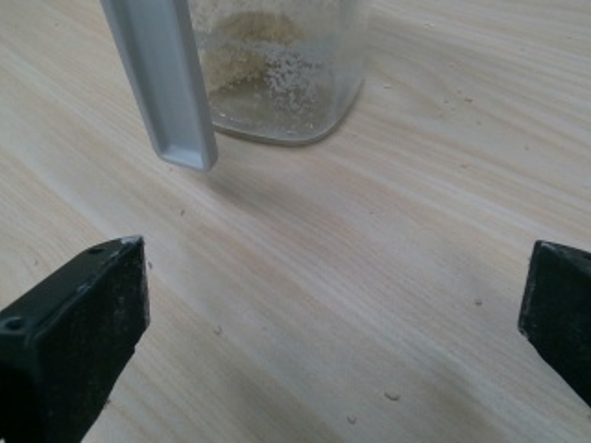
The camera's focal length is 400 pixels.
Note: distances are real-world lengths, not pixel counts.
Distance (point <425, 303>, point <98, 117>)	162 millimeters.
point <362, 320> depth estimate	126 millimeters.
dist point <359, 383> to point <372, 30>	185 millimeters.
point <359, 383> camera depth	115 millimeters.
point <50, 157> observed depth	171 millimeters.
